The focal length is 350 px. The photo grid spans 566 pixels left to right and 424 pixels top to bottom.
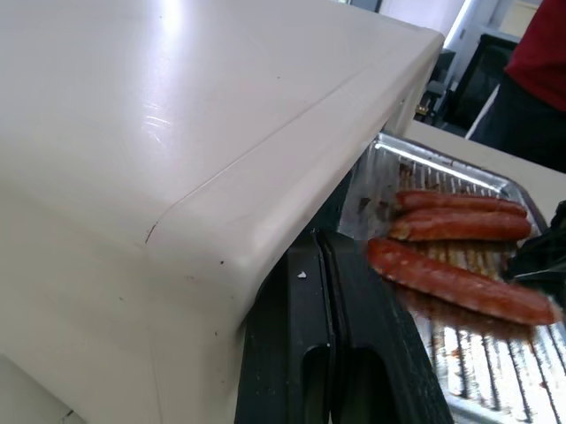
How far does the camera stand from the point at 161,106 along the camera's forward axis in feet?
0.315

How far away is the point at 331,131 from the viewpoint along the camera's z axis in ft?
0.335

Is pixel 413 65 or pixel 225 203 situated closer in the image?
pixel 225 203

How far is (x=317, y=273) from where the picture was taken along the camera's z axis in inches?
2.80

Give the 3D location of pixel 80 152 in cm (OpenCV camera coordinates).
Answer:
(-4.3, -1.3, 7.3)

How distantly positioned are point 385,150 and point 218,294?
0.242 m

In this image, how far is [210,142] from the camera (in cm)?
8.5

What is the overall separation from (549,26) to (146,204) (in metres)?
1.038

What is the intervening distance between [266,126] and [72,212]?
0.053 meters

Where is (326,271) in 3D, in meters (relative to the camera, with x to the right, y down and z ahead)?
(0.009, 0.012, 0.073)

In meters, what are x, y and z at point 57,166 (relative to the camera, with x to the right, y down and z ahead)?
(-0.046, -0.009, 0.070)

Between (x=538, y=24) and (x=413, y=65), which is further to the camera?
(x=538, y=24)

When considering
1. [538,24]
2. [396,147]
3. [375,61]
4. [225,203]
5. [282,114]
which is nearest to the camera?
[225,203]

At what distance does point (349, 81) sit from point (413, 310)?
109mm

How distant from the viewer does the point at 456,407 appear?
0.139m

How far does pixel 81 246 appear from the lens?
0.072 meters

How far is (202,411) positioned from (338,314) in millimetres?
52

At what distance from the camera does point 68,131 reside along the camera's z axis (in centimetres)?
7.8

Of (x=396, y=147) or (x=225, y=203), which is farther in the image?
(x=396, y=147)

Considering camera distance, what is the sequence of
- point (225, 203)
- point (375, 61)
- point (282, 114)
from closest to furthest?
1. point (225, 203)
2. point (282, 114)
3. point (375, 61)

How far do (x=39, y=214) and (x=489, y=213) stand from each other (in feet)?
0.776

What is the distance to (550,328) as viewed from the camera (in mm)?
178

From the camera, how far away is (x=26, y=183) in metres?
0.072
